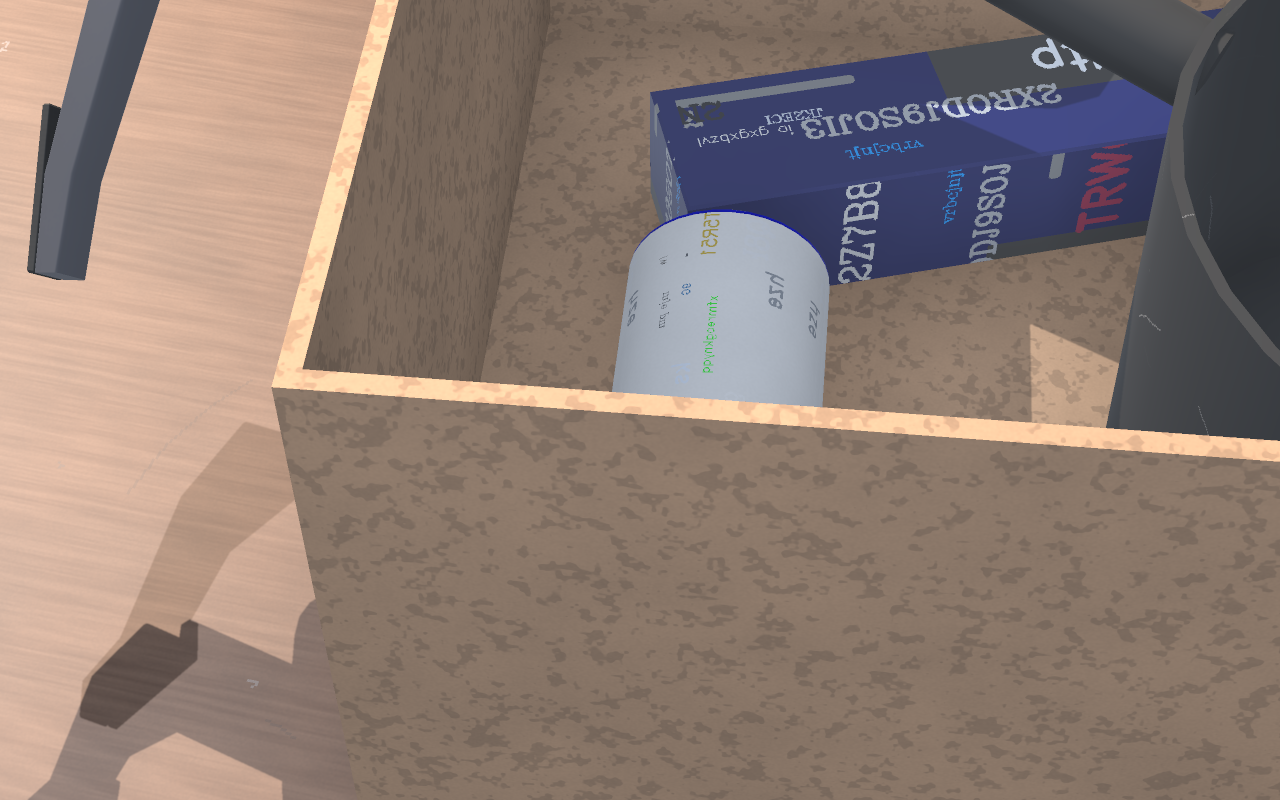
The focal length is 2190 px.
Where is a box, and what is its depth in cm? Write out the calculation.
Location: (919, 155)
Opposite edges: (897, 56), (929, 269)
Span in pixels = sqrt((929 - 897)^2 + (269 - 56)^2) = 215 px
True span: about 6.0 cm
Depth = focal length * true span / span in pixels = 2190 * 6.0 / 215 = 61.1 cm
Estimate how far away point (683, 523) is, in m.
0.392
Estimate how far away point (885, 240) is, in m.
0.604
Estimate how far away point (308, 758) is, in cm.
52.2
